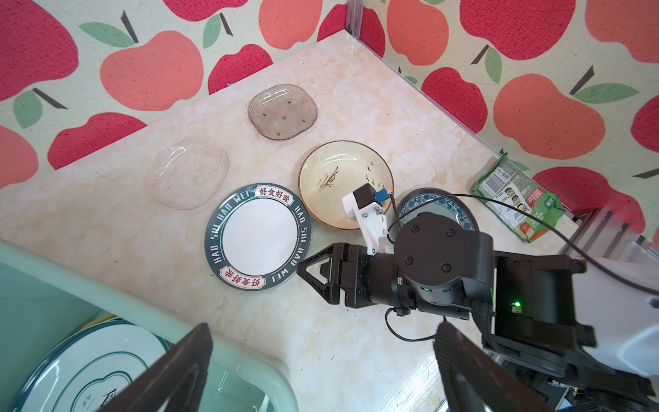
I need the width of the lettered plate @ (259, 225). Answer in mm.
around 180 millimetres
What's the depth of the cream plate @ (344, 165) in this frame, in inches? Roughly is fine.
around 19 inches
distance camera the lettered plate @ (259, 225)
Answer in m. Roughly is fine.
around 0.42 metres
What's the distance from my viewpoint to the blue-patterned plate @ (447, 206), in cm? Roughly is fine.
around 44 centimetres
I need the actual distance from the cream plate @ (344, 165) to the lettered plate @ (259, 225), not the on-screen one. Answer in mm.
around 203 millimetres
